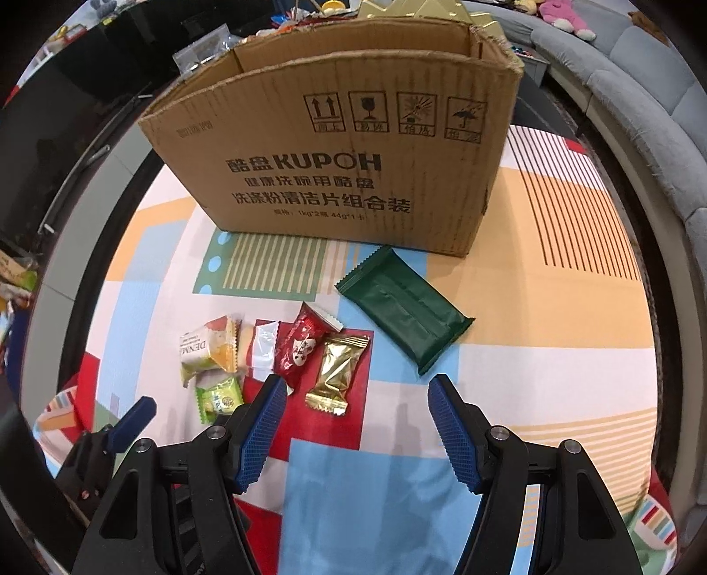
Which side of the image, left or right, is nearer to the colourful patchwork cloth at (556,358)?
right
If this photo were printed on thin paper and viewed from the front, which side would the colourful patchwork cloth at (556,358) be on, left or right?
right
